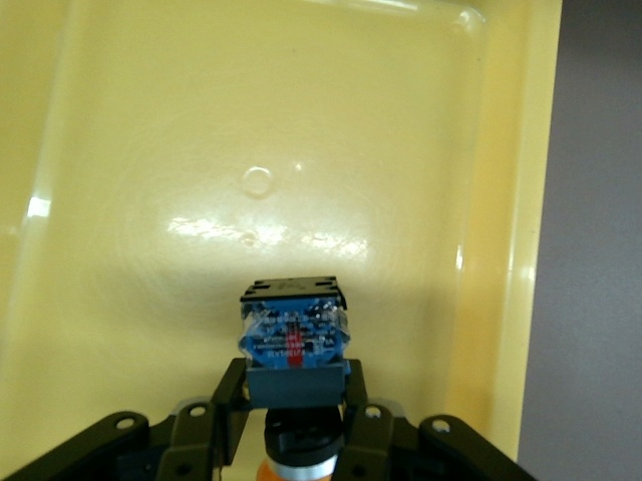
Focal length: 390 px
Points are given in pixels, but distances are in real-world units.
Compute the norm of the vector from the spot at (x=530, y=54) to the spot at (x=547, y=324).
Measured in 3D, the distance from the spot at (x=530, y=54) to the spot at (x=547, y=324) is 135 millimetres.

From the camera, how far is the spot at (x=308, y=85)?
By my estimate, the spot at (x=308, y=85) is 201 millimetres from the camera.

Estimate, in the real 3D scene, the distance from the spot at (x=525, y=229) to the spot at (x=308, y=85).
The spot at (x=525, y=229) and the spot at (x=308, y=85) sit about 127 millimetres from each other.

